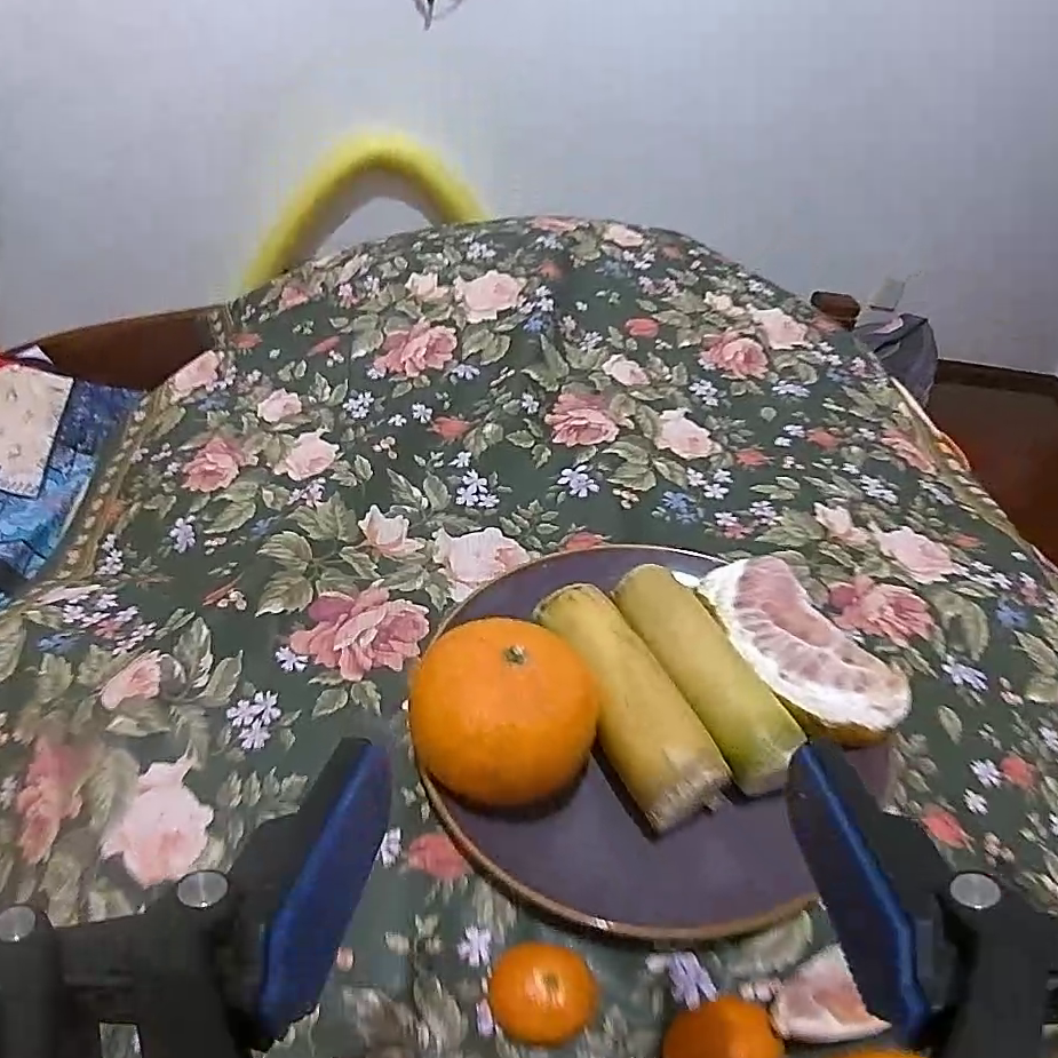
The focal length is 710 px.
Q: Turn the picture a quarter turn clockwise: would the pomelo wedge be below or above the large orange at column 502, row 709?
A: Below.
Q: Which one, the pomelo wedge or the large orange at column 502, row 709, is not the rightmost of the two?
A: The large orange.
